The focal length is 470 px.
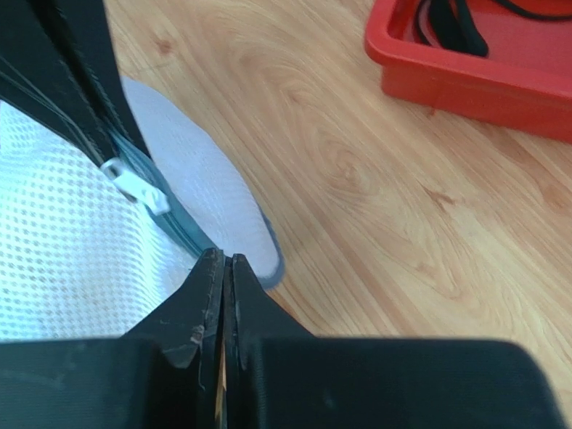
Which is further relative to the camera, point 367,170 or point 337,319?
point 367,170

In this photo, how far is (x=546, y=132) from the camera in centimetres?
34.9

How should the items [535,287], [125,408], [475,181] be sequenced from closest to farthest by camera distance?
[125,408] < [535,287] < [475,181]

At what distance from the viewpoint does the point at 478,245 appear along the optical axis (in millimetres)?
341

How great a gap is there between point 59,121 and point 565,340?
0.325m

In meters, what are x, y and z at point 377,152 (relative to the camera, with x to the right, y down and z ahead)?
(0.067, -0.047, 0.364)

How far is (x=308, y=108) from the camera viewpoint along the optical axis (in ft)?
1.242

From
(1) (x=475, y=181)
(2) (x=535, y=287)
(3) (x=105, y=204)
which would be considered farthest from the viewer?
(1) (x=475, y=181)

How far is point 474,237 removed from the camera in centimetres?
34.3

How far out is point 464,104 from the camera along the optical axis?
0.348m

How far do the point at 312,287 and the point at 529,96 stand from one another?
18.0 cm

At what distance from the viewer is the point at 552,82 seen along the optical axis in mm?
285

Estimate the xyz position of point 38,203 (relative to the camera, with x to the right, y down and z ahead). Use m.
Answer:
(-0.098, -0.004, 0.174)

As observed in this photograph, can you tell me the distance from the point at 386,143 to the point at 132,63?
23.1cm

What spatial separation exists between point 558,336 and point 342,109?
0.213 m

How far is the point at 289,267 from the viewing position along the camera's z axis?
34.5 centimetres

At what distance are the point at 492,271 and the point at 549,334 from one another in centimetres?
5.0

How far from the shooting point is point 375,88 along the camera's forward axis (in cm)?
37.9

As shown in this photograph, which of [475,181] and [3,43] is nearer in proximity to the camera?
[3,43]

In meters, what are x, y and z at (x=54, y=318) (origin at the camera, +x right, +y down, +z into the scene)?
(-0.098, 0.044, 0.188)

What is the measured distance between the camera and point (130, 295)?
198 millimetres

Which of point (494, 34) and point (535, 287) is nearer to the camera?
point (535, 287)

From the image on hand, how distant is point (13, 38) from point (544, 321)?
0.337 m
